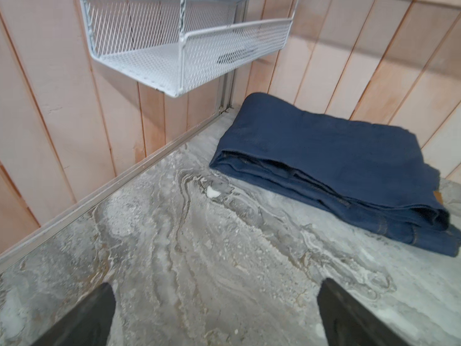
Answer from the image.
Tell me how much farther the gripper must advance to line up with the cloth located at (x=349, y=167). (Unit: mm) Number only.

233

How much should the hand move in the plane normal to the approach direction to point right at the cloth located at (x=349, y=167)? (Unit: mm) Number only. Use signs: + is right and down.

(+215, +54)

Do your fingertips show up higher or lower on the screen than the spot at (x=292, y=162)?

lower

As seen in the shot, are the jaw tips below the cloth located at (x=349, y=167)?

yes

